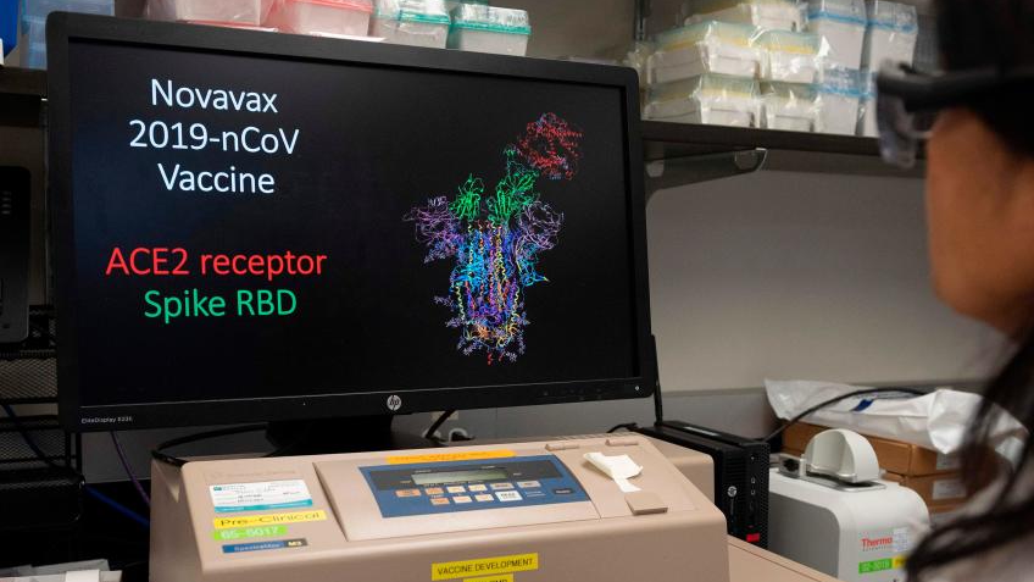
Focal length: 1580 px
Along the viewing direction, how far away is the point at [334, 377], in metres? A rough figure will do.
1.4

What's the depth to the computer monitor, in metres? A rough figure will do.
1.4

Find the real distance, not the image one, between the monitor stand at [340, 436] and the cardboard box at [884, 450]. [metres] A rough figure will do.
0.7

From where this photo was taken, how far away is the cardboard box at [884, 450], in metres? A rough figure will do.
1.8

Tell me the distance from the viewpoint to the monitor stand. [metres] A rough figure will do.
1.5

Which is nearer in depth, the white plastic bag or the point at [679, 542]?
point at [679, 542]

